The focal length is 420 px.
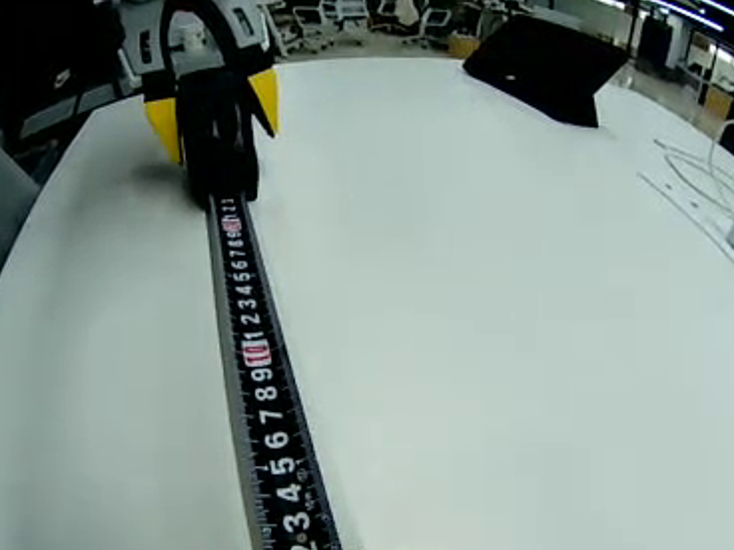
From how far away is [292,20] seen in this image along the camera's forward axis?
3742 mm

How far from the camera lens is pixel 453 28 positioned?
13.909ft

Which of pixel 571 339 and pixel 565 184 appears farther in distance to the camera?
pixel 565 184

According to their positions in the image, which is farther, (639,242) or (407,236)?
(639,242)

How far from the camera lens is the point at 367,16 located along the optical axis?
13.289ft

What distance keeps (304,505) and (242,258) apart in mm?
131

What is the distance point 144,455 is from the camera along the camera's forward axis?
0.440ft

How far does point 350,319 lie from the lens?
19.4cm

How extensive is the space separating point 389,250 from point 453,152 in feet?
0.52

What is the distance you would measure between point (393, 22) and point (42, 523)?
508.0cm

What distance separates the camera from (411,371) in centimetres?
17.3

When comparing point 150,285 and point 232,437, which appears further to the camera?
point 150,285

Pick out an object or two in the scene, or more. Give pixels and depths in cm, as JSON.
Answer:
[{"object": "blade", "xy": [258, 395], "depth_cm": 14.6}]

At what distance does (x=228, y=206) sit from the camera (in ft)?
0.81

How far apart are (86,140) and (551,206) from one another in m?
0.49

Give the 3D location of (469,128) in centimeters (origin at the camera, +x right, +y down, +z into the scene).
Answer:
(10.5, -15.0, 40.3)

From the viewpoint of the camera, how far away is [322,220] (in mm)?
255

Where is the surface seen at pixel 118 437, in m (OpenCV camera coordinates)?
(-0.099, 0.062, 0.138)
